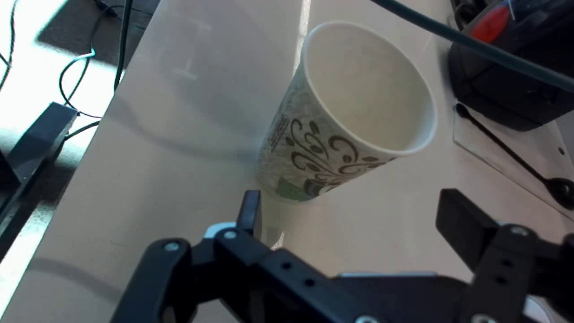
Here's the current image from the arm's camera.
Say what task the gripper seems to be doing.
Reaching for a cup

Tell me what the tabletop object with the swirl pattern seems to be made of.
It seems to be made of paper.

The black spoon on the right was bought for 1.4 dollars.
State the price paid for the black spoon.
The black spoon cost 1.4 dollars.

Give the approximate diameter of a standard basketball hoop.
A standard basketball hoop is about 46 centimetres (18 inches) across.

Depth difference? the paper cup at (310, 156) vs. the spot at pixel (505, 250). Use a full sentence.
The paper cup at (310, 156) sits deeper in the scene than the spot at pixel (505, 250), by 8.9 cm.

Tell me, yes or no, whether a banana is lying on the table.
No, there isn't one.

